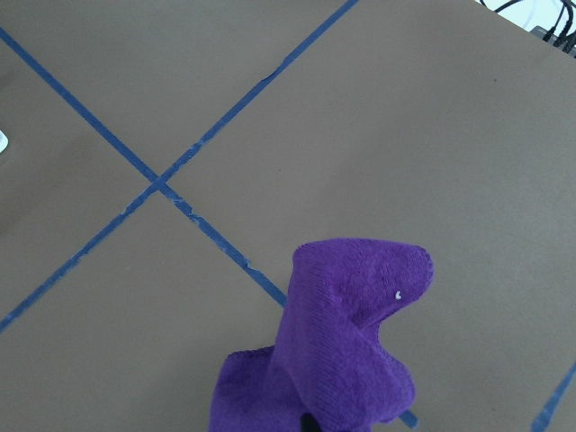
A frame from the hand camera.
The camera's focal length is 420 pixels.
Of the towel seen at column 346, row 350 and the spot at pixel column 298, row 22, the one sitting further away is the spot at pixel column 298, row 22.
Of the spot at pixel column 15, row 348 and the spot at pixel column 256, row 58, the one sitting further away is the spot at pixel column 256, row 58.
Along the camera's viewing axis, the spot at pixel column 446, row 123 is 17.0 inches out.
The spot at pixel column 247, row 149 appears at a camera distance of 17.2 inches.
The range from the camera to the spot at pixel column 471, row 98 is 17.4 inches.
